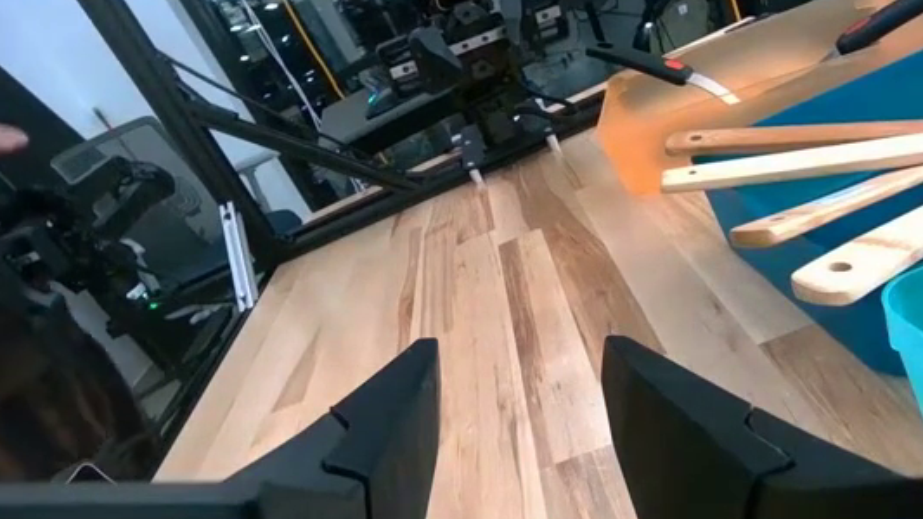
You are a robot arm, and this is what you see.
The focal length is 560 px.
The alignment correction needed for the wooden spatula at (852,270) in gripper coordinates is 5.0 inches right and 0.8 inches down.
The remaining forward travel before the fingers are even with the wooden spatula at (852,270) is 3.9 inches.
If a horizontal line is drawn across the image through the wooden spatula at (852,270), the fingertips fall below it.
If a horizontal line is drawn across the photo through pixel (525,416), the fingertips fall above it.
